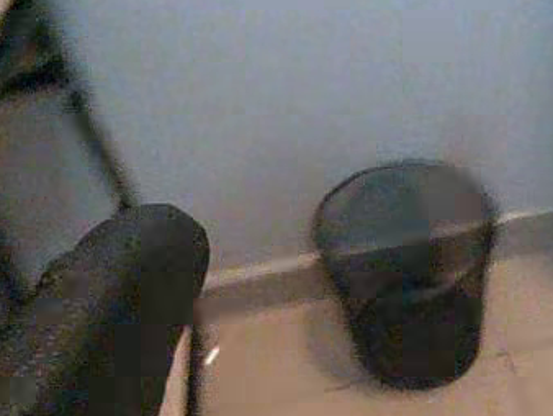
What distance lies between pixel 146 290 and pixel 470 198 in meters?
0.94

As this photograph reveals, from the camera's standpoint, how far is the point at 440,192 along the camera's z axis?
0.97 metres

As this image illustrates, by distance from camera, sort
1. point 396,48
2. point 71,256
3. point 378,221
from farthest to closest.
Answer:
point 378,221
point 396,48
point 71,256

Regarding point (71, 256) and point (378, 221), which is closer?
point (71, 256)

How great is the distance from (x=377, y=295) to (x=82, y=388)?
36.52 inches

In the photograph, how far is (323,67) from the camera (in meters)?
0.86

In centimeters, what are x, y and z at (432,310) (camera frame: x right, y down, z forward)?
(21.3, 14.1, 90.3)

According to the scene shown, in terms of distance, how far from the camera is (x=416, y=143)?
92.2 cm

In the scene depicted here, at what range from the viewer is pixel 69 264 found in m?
0.08

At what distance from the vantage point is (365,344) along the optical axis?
0.93m

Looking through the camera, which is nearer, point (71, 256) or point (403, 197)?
point (71, 256)

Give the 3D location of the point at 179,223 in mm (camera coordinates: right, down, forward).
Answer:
(-14, 2, 98)

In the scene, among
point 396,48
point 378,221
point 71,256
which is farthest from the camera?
point 378,221

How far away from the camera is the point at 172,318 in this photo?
0.09 m

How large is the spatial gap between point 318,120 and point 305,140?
0.04 m

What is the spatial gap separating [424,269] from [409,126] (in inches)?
9.28

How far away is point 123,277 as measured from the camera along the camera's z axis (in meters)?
0.08

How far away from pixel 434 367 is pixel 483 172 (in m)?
0.28

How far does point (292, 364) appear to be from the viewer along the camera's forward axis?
1001 millimetres

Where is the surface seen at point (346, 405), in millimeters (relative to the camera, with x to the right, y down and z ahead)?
(98, 275, 934)

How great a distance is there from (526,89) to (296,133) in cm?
31.6

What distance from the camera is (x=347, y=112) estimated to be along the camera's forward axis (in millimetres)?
896

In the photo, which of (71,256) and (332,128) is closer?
(71,256)
